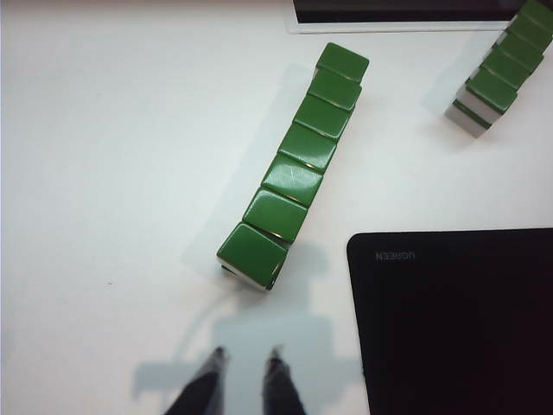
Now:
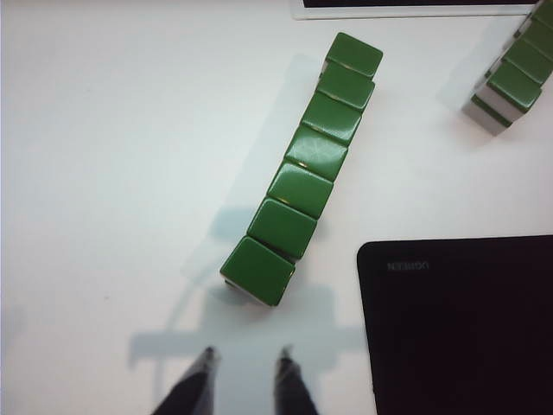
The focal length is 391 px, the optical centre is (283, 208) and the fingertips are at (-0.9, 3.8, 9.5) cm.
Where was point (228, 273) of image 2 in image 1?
[224, 256]
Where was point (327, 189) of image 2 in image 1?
[317, 181]
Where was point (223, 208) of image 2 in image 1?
[220, 201]
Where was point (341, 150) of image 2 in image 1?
[330, 146]
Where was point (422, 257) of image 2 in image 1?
[409, 247]
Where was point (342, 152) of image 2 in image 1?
[331, 149]
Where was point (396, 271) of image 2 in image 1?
[383, 261]
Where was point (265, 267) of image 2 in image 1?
[259, 251]
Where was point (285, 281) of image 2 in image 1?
[279, 264]
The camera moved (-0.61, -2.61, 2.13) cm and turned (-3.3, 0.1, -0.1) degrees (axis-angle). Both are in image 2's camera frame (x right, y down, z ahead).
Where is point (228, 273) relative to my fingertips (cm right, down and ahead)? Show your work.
In image 1: (224, 256)
Lens distortion: small
Corrected for the turn = (224, 256) rotated by (3.3, -0.1, 0.1) degrees = (224, 233)
Disparity in y = 233 - 273 = -40 px
Pixels from centre = 233 - 208 = 25 px
Depth = (focal length · move down - pixels from centre · move ahead) / disparity = (391 · (-2.61) - 25 · 2.13) / (-40) = (-1020.51 - 53.25) / (-40) = -1073.76 / (-40) = 26.8 cm
Right of the camera = (x - centre x) · depth / focal length = (228 - 283) · 26.8 / 391 = -3.8 cm
Down from the camera = (y - centre y) · depth / focal length = (273 - 208) · 26.8 / 391 = 4.5 cm
Offset = (right, down, depth) - fingertips = (-3.8, 4.5, 26.8) - (-0.9, 3.8, 9.5) = (-2.9, 0.7, 17.3) cm
Is that point where the fingertips would close? no
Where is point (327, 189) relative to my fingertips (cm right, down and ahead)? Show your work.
In image 1: (317, 181)
Lens distortion: small
Corrected for the turn = (317, 181) rotated by (3.3, -0.1, 0.1) degrees = (317, 158)
Disparity in y = 158 - 189 = -31 px
Pixels from centre = 158 - 208 = -50 px
Depth = (focal length · move down - pixels from centre · move ahead) / disparity = (391 · (-2.61) - (-50) · 2.13) / (-31) = (-1020.51 - (-106.5)) / (-31) = -914.01 / (-31) = 29.5 cm
Right of the camera = (x - centre x) · depth / focal length = (327 - 283) · 29.5 / 391 = 3.3 cm
Down from the camera = (y - centre y) · depth / focal length = (189 - 208) · 29.5 / 391 = -1.4 cm
Offset = (right, down, depth) - fingertips = (3.3, -1.4, 29.5) - (-0.9, 3.8, 9.5) = (4.2, -5.2, 20.0) cm
Is that point where the fingertips would close? no
